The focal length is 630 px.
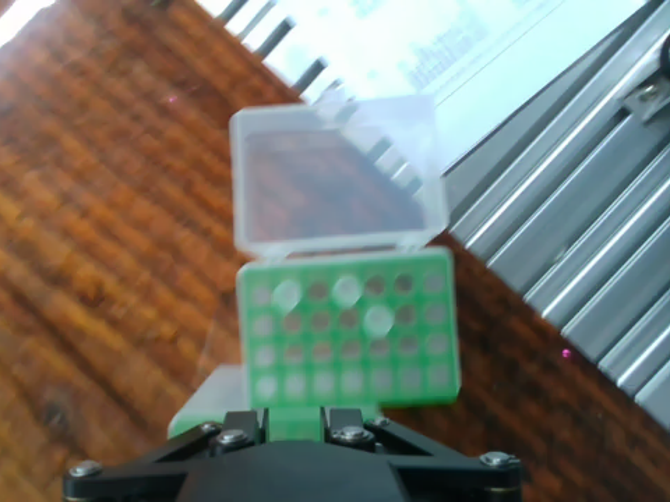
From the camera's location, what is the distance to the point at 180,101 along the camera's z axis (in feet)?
1.63

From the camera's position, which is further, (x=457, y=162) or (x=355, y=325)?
(x=457, y=162)

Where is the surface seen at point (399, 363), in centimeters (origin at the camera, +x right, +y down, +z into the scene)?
(3.8, 6.6, 37.3)

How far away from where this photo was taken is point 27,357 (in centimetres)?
50.4

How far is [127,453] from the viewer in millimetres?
510

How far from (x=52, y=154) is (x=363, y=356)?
0.31 metres

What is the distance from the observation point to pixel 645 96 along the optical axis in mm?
501

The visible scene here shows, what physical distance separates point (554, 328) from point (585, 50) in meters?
0.22

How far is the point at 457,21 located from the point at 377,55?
6.6cm

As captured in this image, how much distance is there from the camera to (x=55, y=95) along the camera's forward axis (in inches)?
19.43

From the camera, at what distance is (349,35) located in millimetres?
494

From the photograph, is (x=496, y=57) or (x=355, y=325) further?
(x=496, y=57)

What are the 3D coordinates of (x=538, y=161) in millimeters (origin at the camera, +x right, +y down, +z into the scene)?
(160, -71, 506)

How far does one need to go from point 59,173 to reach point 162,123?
0.304ft

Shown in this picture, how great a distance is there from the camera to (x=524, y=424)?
1.688ft

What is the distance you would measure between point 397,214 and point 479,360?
6.91 inches

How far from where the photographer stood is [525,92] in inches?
19.70

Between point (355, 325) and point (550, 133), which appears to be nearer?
point (355, 325)

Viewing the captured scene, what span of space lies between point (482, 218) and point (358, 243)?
16.1 cm

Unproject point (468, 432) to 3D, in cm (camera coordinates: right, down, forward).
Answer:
(10.7, 14.6, 51.4)

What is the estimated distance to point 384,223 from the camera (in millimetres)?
396
